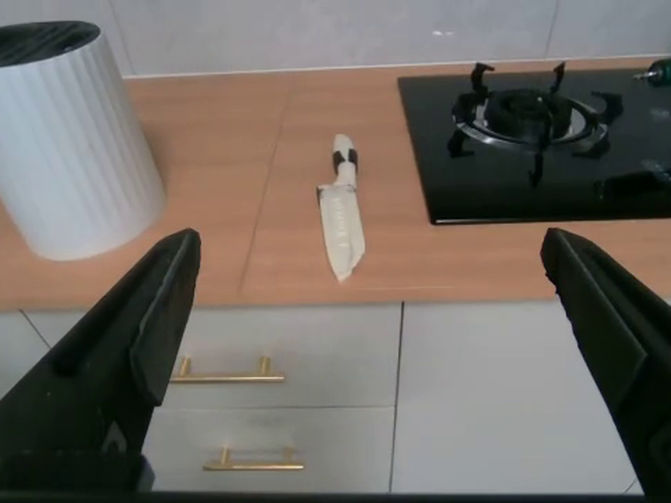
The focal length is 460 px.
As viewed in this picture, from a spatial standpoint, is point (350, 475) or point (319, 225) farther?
point (350, 475)

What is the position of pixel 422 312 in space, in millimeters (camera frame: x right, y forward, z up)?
(86, 451, -60)

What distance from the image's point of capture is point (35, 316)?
0.463 m

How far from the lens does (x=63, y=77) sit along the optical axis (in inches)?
14.90

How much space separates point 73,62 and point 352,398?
18.57 inches

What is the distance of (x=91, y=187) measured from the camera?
1.418ft

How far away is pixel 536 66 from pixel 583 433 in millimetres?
629

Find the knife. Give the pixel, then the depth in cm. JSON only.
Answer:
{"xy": [343, 210], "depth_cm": 49.4}

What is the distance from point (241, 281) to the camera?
43.7 cm

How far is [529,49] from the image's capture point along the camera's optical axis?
83.3 cm

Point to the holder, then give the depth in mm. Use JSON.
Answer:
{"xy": [49, 133], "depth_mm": 389}

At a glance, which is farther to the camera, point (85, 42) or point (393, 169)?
point (393, 169)

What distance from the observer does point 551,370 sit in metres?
0.520

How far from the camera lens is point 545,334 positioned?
0.466 m

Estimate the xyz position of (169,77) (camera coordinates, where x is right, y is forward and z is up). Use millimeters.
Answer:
(-326, 890, 343)

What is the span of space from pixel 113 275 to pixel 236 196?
0.545ft

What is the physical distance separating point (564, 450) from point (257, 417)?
1.582 ft

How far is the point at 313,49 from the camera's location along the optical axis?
0.843 m

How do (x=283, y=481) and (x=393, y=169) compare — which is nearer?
(x=393, y=169)
